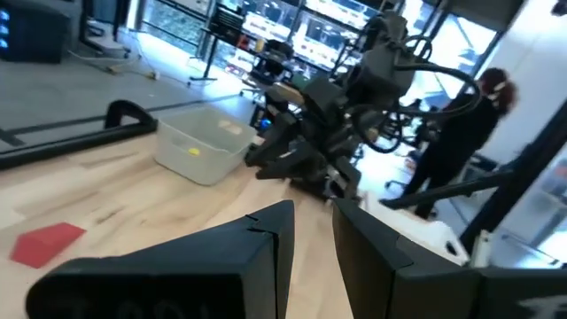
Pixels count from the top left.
| object width the block at 40,244 | 3 cm. |
